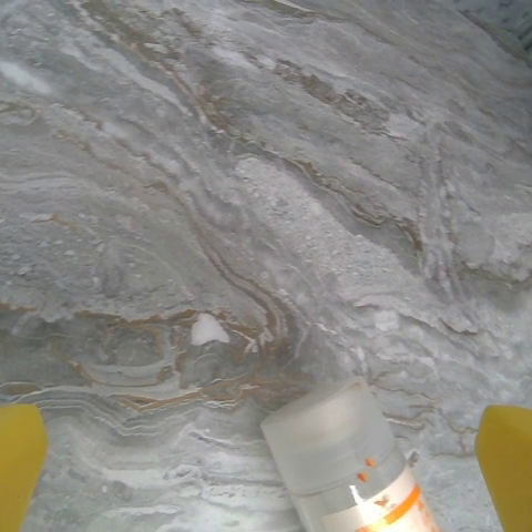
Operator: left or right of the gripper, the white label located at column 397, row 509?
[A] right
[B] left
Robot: A
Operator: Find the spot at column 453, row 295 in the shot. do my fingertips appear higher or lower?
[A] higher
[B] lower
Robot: B
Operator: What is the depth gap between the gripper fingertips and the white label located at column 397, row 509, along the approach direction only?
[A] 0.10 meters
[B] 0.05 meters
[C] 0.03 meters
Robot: B
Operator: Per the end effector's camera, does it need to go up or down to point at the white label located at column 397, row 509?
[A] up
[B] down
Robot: B
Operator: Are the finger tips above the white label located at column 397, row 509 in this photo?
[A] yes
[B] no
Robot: A
